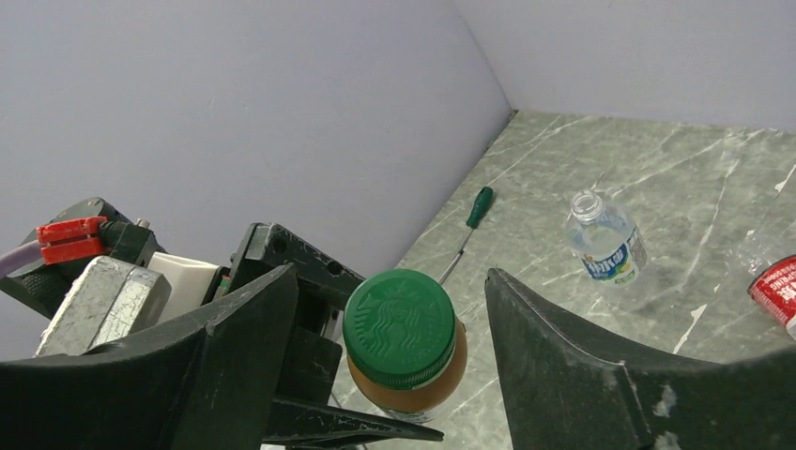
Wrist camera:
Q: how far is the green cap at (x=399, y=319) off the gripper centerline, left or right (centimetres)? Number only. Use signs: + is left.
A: -0.4
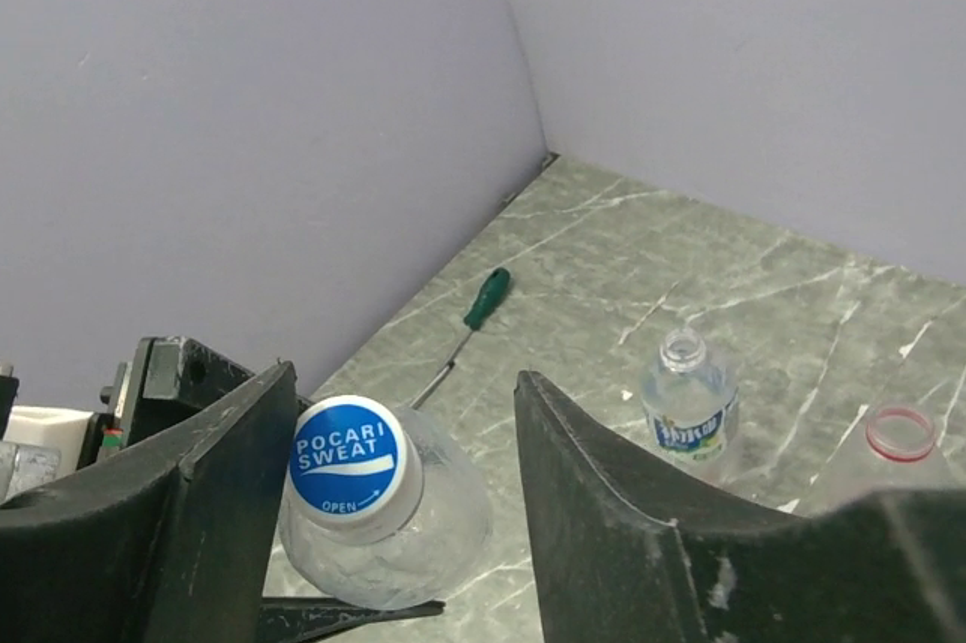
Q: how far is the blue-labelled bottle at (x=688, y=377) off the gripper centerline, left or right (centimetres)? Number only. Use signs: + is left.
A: -19.4
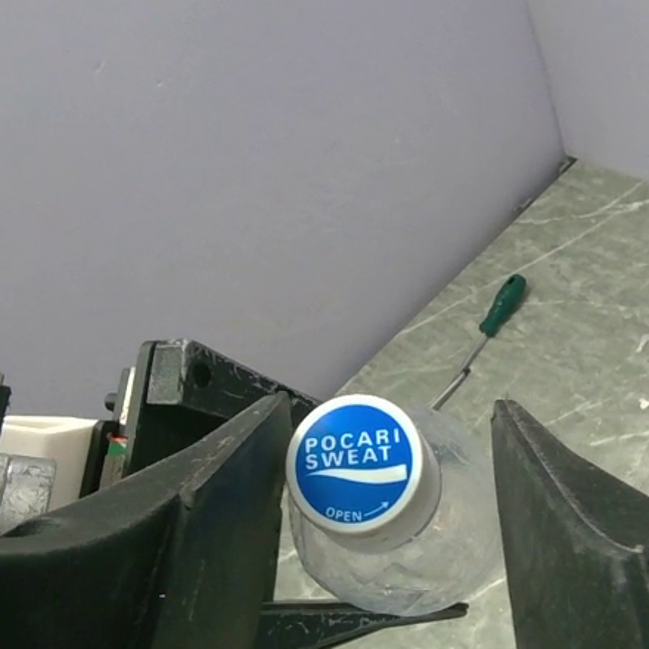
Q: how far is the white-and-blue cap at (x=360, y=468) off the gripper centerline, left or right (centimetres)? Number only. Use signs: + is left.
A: +0.4
